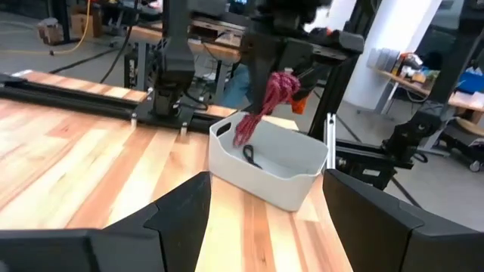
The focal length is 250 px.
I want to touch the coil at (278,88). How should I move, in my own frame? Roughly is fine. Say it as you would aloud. one inch to the right / one inch up / six inches forward
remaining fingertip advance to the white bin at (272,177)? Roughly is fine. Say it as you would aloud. nine inches
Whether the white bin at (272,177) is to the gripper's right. yes
